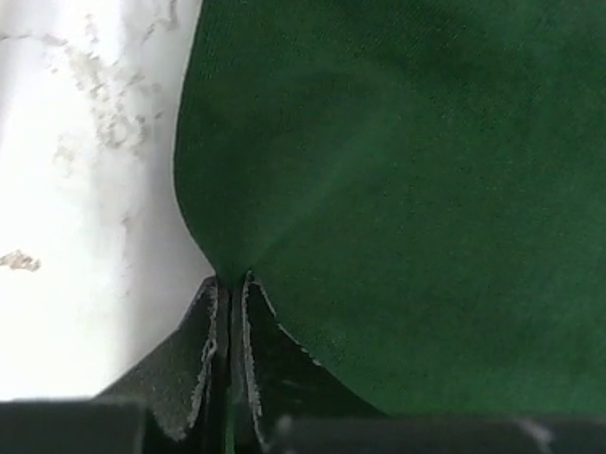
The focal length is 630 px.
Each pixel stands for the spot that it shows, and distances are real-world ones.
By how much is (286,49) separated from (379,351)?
7.9 cm

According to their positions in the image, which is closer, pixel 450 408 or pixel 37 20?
pixel 37 20

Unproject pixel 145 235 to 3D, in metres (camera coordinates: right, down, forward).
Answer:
(-0.037, 0.002, 0.147)

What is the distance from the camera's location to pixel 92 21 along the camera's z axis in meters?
0.14

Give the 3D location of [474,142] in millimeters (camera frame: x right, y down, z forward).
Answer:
(42, -21, 161)

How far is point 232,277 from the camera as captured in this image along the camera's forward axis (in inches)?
5.75

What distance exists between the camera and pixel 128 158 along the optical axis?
5.62 inches

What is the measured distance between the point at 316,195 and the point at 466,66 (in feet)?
0.16

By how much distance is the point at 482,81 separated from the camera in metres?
0.16

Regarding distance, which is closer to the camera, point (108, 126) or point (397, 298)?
point (108, 126)

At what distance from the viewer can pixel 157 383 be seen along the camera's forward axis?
8.4cm

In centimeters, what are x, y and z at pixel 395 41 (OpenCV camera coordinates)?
(2.1, -4.4, 15.0)

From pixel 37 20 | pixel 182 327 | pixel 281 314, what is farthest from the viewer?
pixel 281 314

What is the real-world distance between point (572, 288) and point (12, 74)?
0.494ft

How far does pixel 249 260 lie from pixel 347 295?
0.03 metres

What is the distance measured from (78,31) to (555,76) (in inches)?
4.50

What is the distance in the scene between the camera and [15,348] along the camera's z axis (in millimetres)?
144

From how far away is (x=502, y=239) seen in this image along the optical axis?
0.549 ft

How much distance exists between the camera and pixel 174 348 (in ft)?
0.32

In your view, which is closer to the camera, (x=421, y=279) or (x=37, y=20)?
(x=37, y=20)

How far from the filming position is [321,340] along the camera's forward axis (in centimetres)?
16.0

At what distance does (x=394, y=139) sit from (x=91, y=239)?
0.08 m

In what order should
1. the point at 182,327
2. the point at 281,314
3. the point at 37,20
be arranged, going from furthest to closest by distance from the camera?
1. the point at 281,314
2. the point at 37,20
3. the point at 182,327
